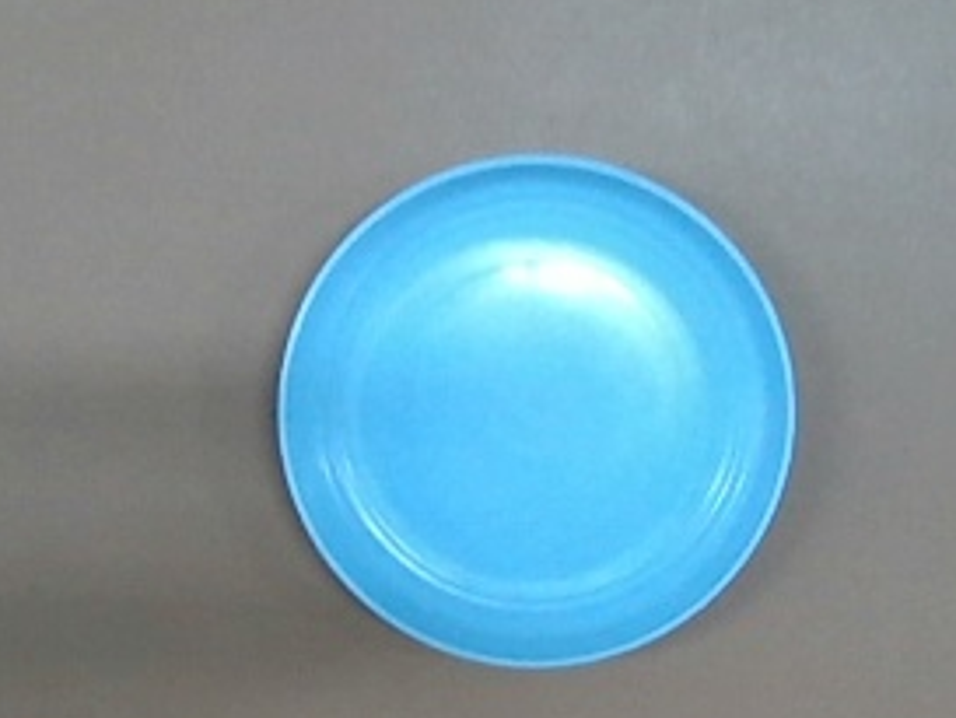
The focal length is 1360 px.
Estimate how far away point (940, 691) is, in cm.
55.5
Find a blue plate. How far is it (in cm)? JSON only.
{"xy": [534, 369], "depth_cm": 53.2}
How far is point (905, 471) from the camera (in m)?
0.538
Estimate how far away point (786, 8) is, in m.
0.505
